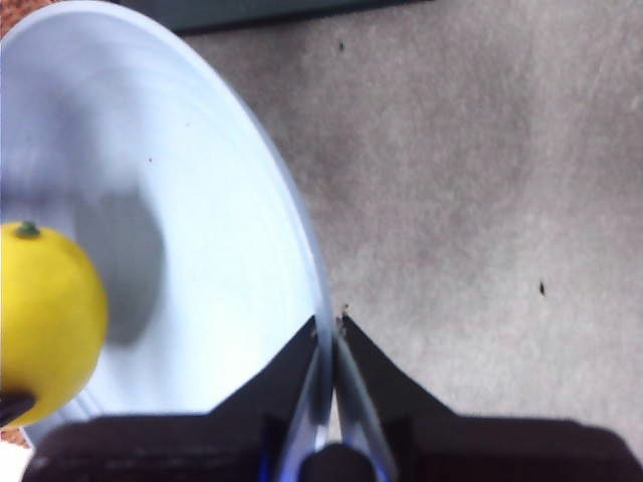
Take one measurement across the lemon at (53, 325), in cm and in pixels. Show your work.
Physical size ≈ 7.1 cm
Opposite edges: (53, 411), (54, 231)
Size in pixels = √((54 − 53)² + (411 − 231)²) = 180 px
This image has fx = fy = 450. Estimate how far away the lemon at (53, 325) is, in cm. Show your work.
Distance from the camera = focal length × physical size ÷ size in pixels = 450 × 7.1 ÷ 180 = 17.8 cm
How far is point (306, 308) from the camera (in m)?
0.144
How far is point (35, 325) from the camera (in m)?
0.167
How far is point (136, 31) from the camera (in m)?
0.140
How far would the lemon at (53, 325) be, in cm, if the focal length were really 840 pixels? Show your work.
Distance from the camera = focal length × physical size ÷ size in pixels = 840 × 7.1 ÷ 180 = 33.1 cm
